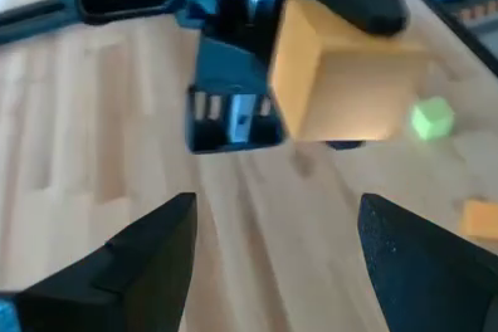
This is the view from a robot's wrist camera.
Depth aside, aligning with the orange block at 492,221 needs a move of 207 mm right and 134 mm down.
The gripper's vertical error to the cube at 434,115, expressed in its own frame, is 61 mm down.
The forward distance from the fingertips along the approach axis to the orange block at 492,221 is 219 mm.
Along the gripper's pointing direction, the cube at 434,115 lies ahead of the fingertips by 312 mm.
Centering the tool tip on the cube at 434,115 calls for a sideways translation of 183 mm right.
